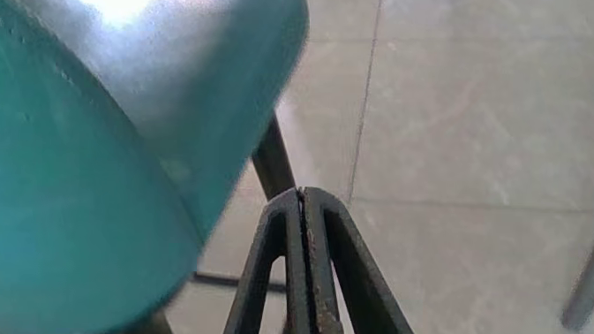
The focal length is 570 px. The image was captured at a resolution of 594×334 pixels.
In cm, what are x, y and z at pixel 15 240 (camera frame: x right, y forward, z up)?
(-11.7, 22.6, -3.0)

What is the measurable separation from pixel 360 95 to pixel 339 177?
284 millimetres

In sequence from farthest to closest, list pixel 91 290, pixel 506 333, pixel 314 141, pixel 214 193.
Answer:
pixel 314 141 > pixel 506 333 > pixel 214 193 > pixel 91 290

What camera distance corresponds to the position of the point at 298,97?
140.2cm

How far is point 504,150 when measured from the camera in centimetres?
119.8

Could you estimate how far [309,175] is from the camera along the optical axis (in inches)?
47.34

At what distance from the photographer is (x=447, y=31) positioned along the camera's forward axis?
1.565 meters

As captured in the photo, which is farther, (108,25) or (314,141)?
(314,141)

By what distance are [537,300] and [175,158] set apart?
0.787 m

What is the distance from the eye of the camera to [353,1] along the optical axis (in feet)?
5.680

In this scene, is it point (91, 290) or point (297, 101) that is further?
point (297, 101)

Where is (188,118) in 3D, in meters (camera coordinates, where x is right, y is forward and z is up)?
(-0.067, 0.348, 0.029)

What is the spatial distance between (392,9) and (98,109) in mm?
1543

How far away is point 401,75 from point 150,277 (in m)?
1.205

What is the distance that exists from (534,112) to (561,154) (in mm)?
138

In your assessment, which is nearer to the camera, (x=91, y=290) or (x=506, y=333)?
(x=91, y=290)

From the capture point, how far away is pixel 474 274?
0.973 m

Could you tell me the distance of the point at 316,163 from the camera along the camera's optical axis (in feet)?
3.992

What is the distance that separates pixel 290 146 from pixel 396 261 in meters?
0.386

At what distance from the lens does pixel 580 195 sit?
1.088 meters

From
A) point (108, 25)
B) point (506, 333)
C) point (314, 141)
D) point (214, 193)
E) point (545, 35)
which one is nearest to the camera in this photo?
point (214, 193)

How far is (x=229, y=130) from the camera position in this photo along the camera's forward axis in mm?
372

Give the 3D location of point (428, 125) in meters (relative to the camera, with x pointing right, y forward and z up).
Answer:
(0.283, 1.277, 0.086)
